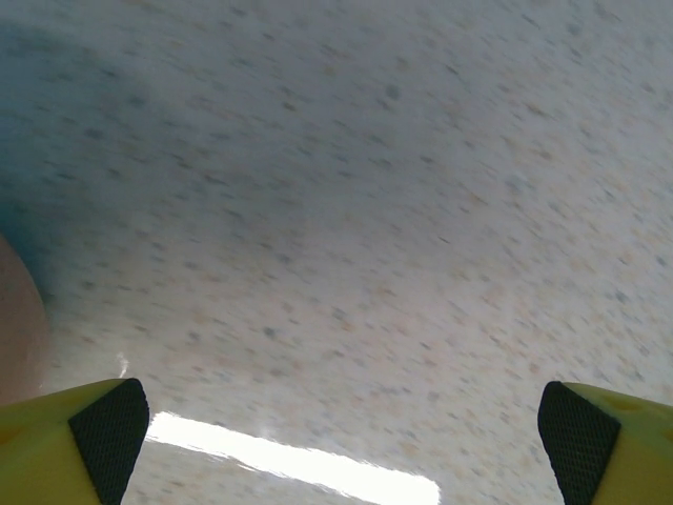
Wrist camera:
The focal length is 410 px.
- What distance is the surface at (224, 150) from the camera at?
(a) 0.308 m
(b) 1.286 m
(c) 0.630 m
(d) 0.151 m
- (d)
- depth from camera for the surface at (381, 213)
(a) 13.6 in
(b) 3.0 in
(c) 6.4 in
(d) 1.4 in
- (c)
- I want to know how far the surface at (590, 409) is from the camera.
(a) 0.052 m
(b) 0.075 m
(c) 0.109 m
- (b)
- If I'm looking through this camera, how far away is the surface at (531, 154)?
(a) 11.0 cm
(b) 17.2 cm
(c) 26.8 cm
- (b)
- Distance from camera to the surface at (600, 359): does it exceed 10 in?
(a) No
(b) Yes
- (a)
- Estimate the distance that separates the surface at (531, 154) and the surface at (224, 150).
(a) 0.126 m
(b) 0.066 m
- (a)
